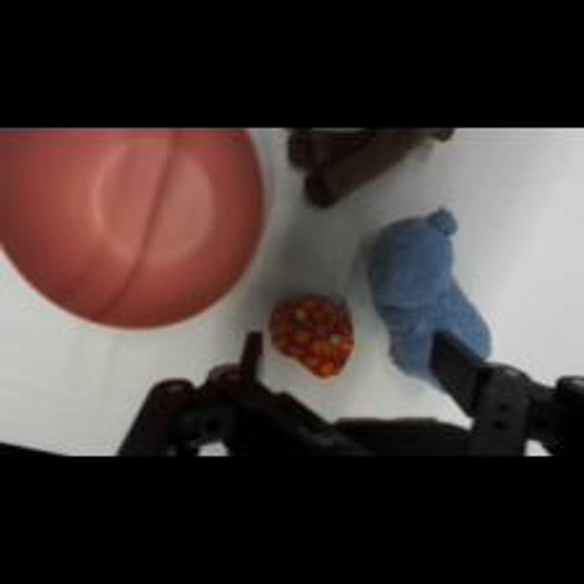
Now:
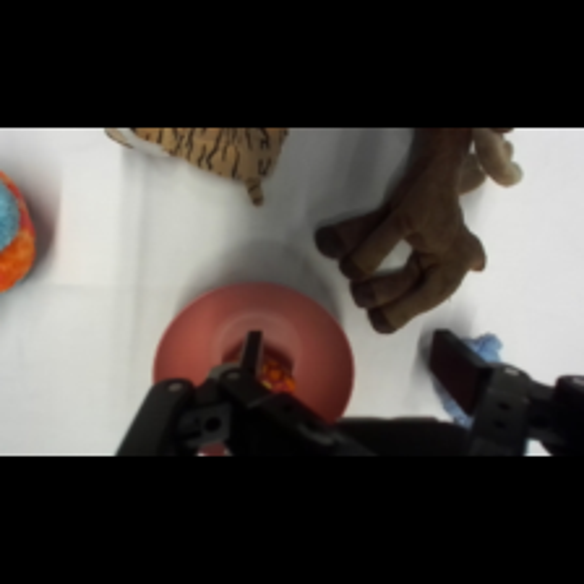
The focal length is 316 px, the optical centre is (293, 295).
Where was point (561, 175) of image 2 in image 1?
out of view
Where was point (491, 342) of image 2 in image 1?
[444, 217]
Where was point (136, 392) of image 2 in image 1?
out of view
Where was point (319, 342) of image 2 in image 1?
[234, 198]
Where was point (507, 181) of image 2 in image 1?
out of view
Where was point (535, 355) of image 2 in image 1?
[496, 285]
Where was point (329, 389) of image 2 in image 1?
[234, 254]
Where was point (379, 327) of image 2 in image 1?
[313, 195]
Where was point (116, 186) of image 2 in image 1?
out of view
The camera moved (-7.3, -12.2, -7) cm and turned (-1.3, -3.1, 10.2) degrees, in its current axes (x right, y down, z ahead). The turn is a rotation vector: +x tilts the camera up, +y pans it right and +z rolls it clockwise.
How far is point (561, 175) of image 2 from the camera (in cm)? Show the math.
Match in image 1: out of view, so can't triangulate
Depth by eye ≈ 31.9 cm
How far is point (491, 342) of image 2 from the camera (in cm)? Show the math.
Match in image 1: (444, 217)
Lens distortion: small
Corrected for the turn = (444, 217) rotated by (1.3, 3.1, -10.2) degrees = (449, 179)
Shift in y = 179 − 342 = -163 px
Pixels from centre = 179 − 295 = -116 px
Depth = (focal length × move down − pixels from centre × move ahead) ÷ shift = (316 × (-12.2) − (-116) × (-7)) ÷ (-163) = (-3855.2 − 812) ÷ (-163) = -4667.2 ÷ (-163) = 28.6 cm
